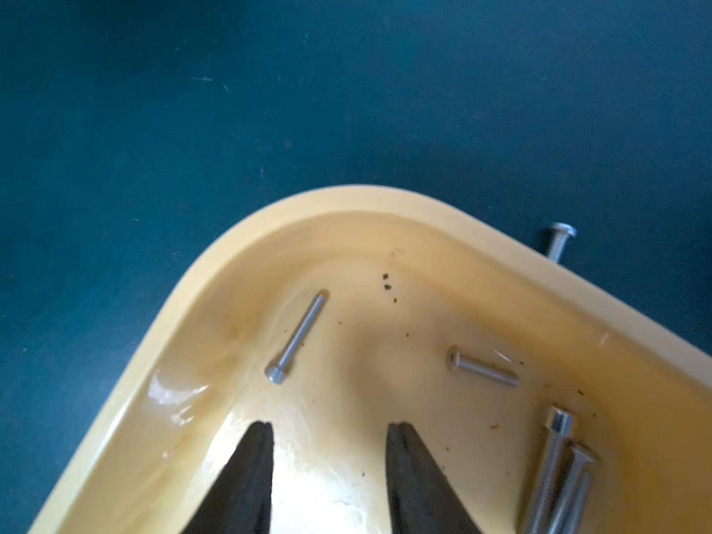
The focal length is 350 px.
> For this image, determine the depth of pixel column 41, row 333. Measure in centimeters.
Around 13.6 cm.
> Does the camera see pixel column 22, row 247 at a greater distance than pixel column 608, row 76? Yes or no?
No.
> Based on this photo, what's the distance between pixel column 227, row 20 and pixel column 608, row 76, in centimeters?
Around 17.2 cm.
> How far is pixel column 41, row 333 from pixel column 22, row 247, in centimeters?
Around 3.7 cm.
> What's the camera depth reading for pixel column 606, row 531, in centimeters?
Around 14.2 cm.
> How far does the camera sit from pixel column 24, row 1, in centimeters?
Around 14.5 cm.
